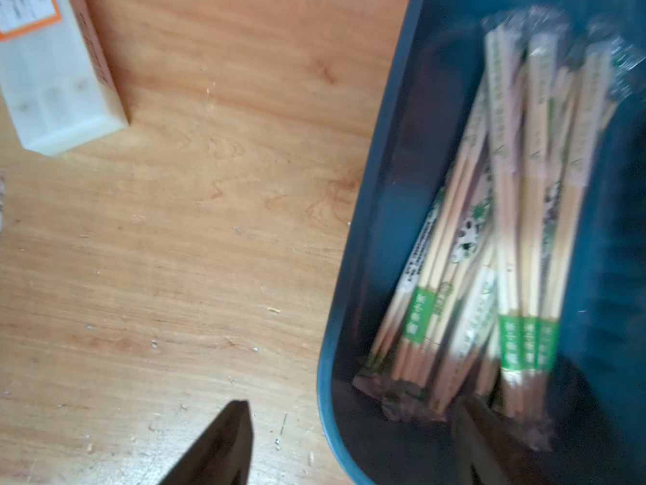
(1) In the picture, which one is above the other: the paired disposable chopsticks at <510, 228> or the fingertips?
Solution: the paired disposable chopsticks at <510, 228>
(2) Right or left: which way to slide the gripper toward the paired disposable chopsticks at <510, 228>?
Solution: right
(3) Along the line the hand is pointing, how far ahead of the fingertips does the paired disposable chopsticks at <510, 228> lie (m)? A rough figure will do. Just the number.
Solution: 0.11
